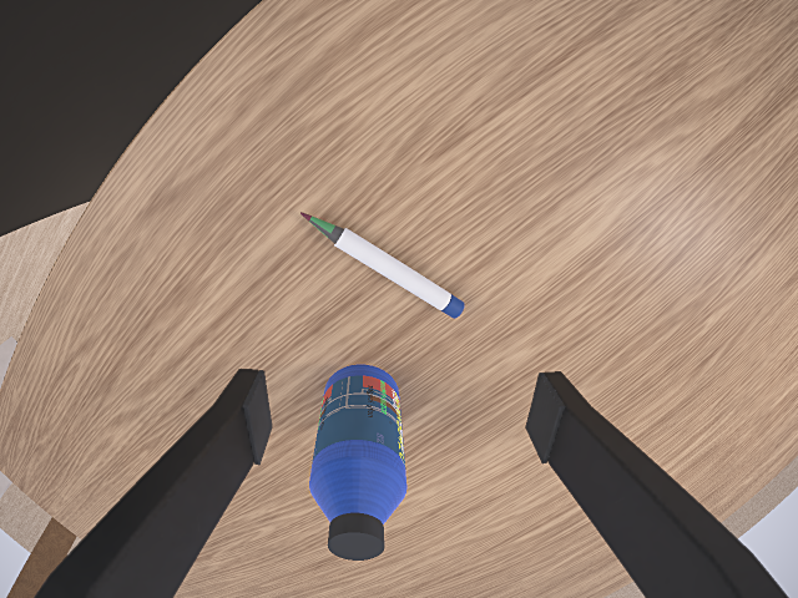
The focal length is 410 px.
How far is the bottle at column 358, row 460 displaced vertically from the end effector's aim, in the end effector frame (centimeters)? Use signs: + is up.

-7.9

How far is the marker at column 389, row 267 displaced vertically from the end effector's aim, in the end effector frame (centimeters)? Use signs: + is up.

0.6

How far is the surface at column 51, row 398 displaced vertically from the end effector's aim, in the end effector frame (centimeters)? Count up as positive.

-13.0

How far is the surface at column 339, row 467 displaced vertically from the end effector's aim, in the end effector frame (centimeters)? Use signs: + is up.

-8.2

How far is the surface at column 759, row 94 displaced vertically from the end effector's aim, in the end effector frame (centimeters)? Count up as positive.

16.8

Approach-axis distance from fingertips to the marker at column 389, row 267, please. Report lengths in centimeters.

13.6

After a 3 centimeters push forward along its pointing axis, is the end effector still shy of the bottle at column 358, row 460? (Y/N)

Y

